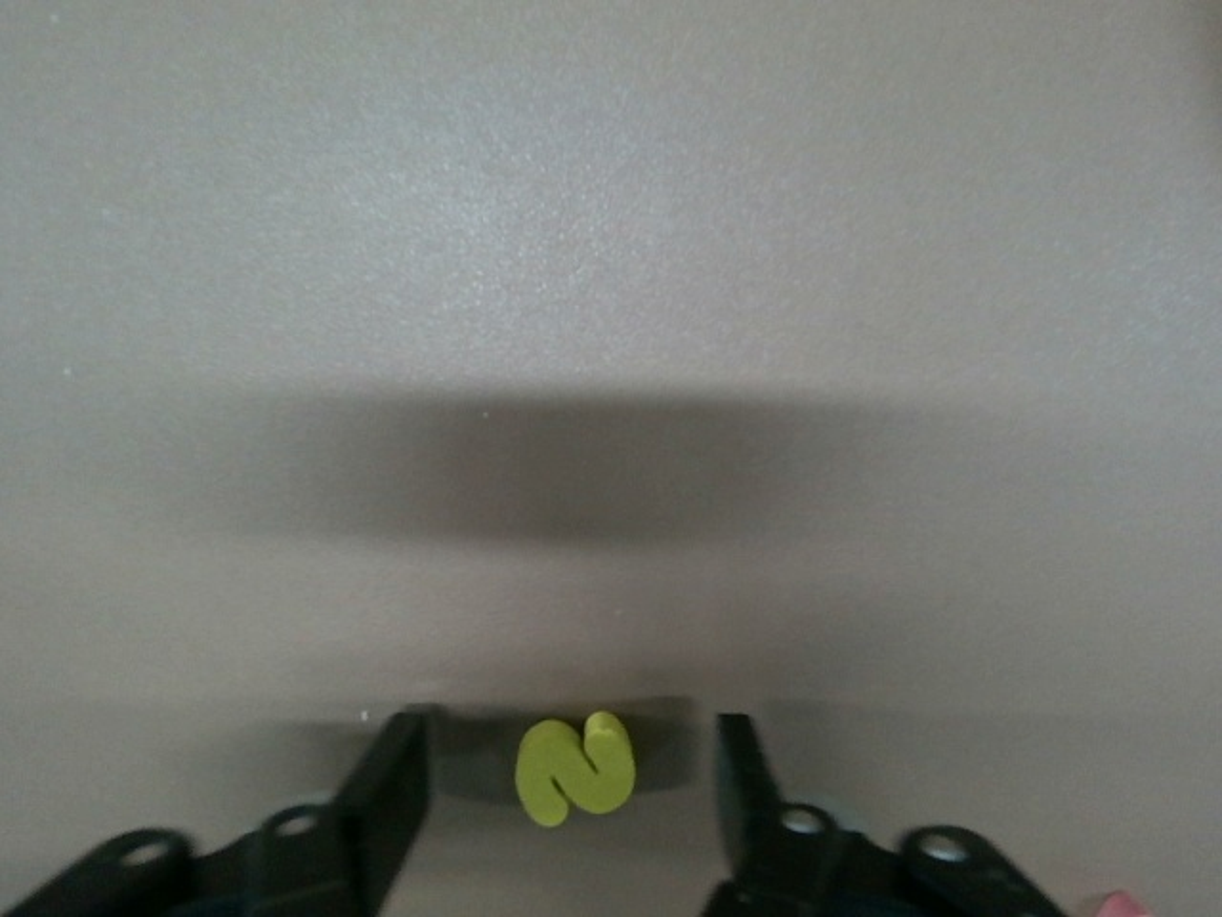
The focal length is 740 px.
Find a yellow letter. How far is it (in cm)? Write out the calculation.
Position in the image: (558, 774)
Opposite edges: (517, 779), (632, 759)
Span in pixels = sqrt((632 - 517)^2 + (779 - 759)^2) = 117 px
Physical span ≈ 2.4 cm
Distance from the camera = focal length * physical span / span in pixels = 740 * 2.4 / 117 = 15.2 cm
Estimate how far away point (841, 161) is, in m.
0.144
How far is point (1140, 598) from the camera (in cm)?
16.3
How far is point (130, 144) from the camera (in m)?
0.135
